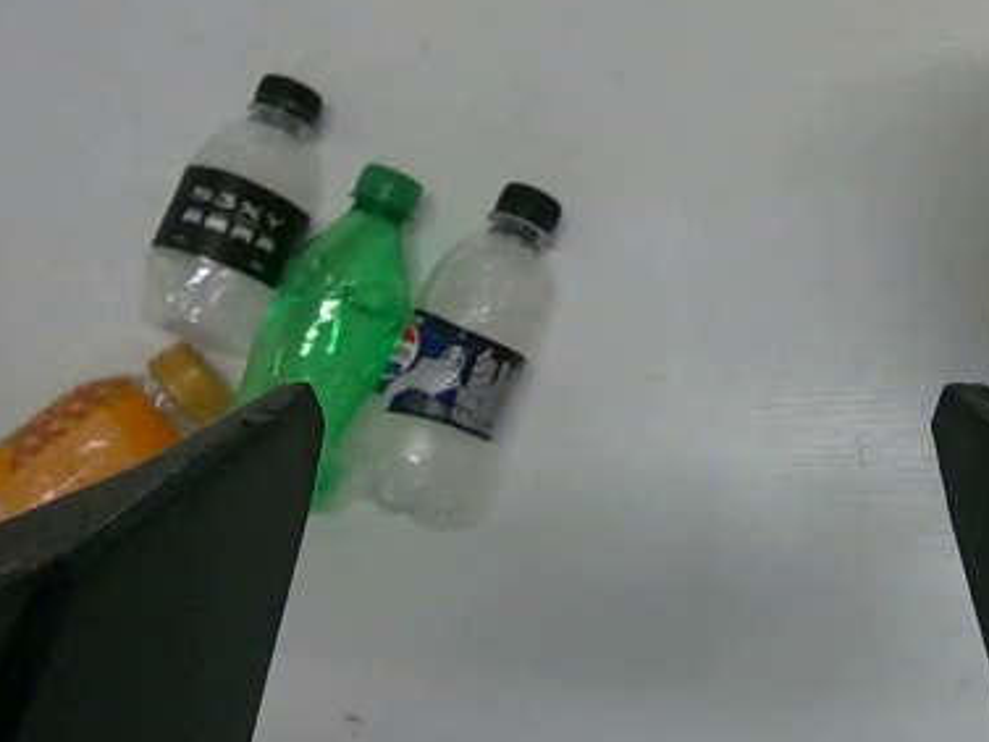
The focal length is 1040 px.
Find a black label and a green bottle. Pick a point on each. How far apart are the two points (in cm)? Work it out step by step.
Black label: pixel (224, 218), depth ≈ 47.0 cm
Green bottle: pixel (342, 305), depth ≈ 46.7 cm
Offset in the image plane ≈ 6.8 cm
Depth offset = 47.0 - 46.7 = 0.3 cm
Distance = √(offset in the image plane² + depth offset²) = √(6.8² + 0.3²) = 6.8 cm
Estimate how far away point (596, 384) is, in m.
0.477
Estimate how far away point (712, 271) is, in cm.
47.8
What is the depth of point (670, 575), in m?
0.451
